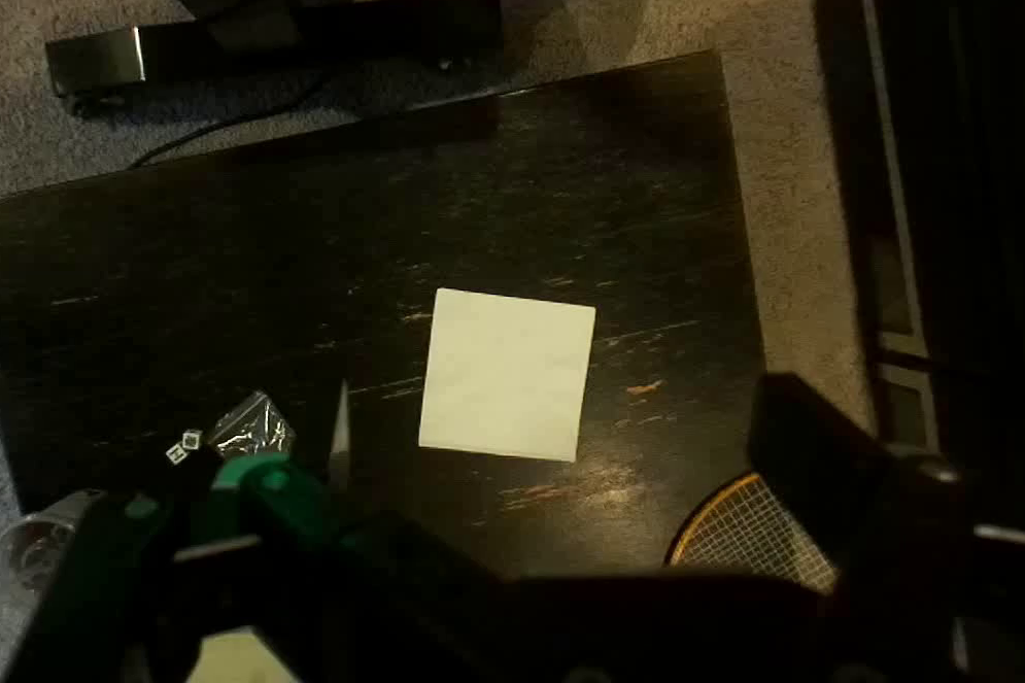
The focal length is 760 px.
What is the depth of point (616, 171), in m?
0.782
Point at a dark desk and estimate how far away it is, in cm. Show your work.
Location: (240, 271)
Edge pixels: (2, 447), (755, 293)
Apparent span = √((755 − 2)² + (447 − 293)²) = 769 px
True span ≈ 80.6 cm
Distance = focal length × true span ÷ apparent span = 760 × 80.6 ÷ 769 = 79.7 cm
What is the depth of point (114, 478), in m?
0.795
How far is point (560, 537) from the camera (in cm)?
82.2
